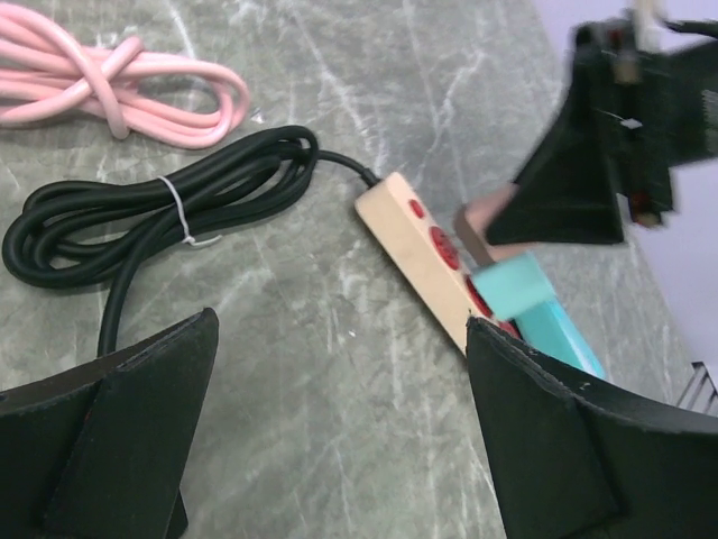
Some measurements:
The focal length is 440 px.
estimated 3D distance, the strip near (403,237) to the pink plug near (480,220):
5.2 cm
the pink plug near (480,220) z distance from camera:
28.1 cm
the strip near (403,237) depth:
29.8 cm
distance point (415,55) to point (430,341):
29.5 cm
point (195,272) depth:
24.0 cm
